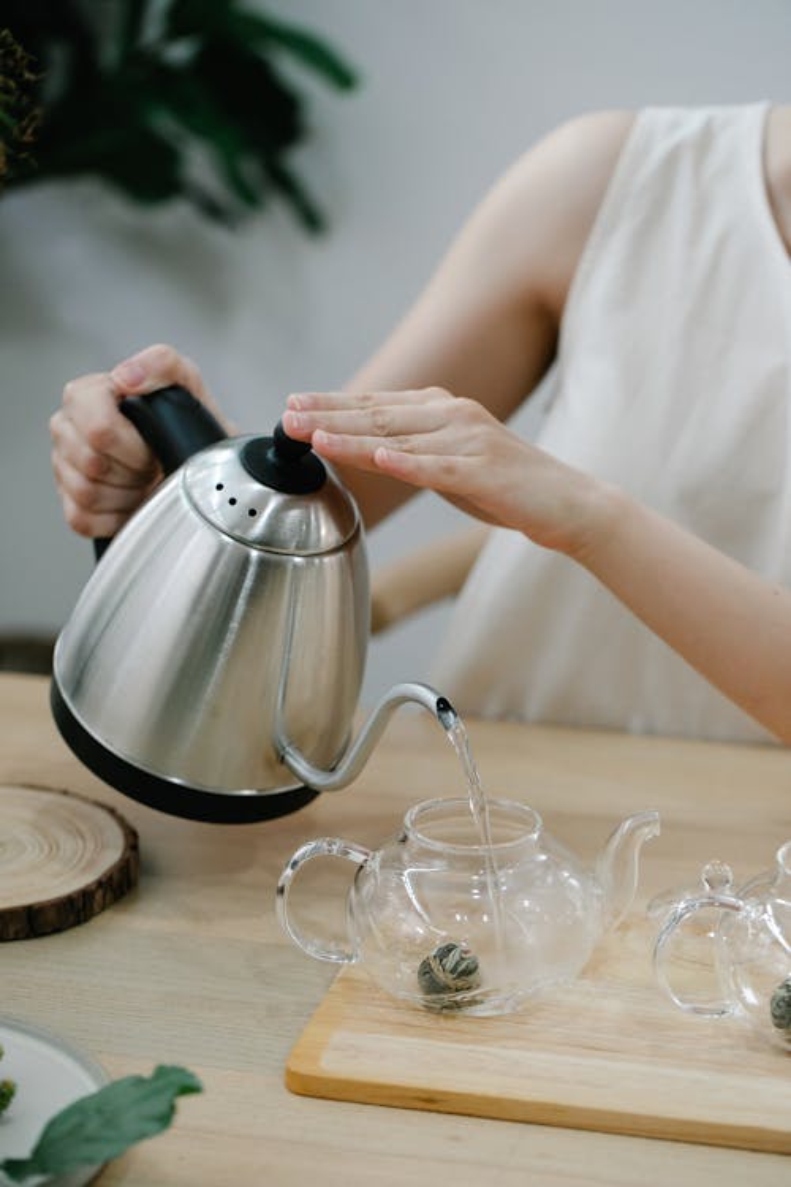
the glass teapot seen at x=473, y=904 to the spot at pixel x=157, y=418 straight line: 0.342m
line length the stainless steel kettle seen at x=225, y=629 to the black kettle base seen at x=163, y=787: 0.089m
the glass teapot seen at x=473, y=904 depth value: 1.073m
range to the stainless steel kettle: 1.123m
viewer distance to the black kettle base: 1.141m
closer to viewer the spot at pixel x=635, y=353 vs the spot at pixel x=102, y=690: the spot at pixel x=102, y=690
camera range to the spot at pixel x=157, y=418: 1.239m
